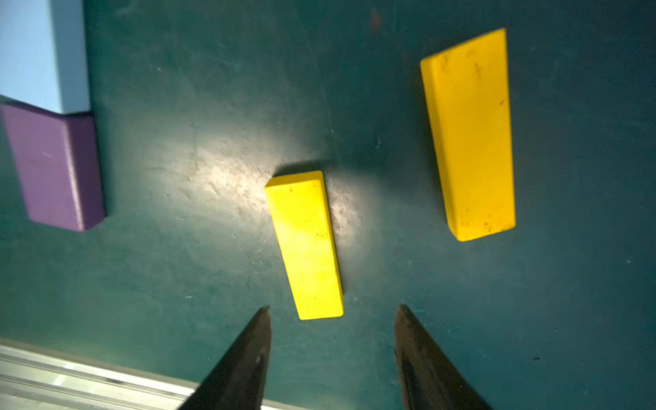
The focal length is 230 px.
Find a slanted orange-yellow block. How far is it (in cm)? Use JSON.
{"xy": [465, 73], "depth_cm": 9.7}
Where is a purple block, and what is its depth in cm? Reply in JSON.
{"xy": [55, 130], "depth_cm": 10.8}
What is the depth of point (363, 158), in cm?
12.5
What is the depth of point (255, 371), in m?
0.082
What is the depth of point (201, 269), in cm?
15.4
